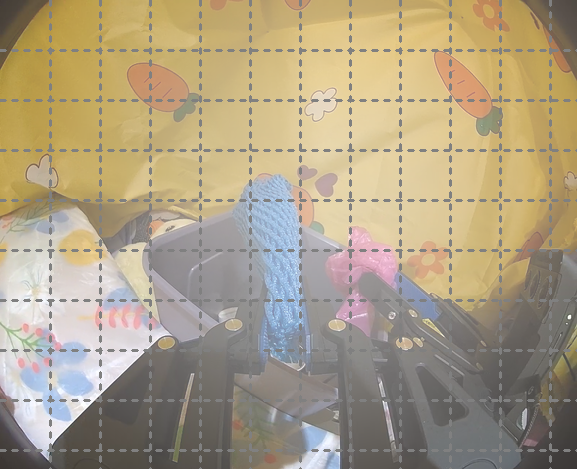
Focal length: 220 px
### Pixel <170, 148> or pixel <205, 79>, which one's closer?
pixel <205, 79>

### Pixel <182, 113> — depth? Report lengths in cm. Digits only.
35.7

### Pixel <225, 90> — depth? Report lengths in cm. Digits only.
37.6

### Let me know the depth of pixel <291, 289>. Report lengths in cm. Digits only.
9.2

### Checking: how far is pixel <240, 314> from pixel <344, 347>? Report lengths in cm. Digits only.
4.4

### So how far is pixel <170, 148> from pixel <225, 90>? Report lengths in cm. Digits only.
16.8

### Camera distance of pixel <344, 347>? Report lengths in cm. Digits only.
6.5

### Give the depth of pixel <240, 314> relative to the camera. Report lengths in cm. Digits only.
8.5

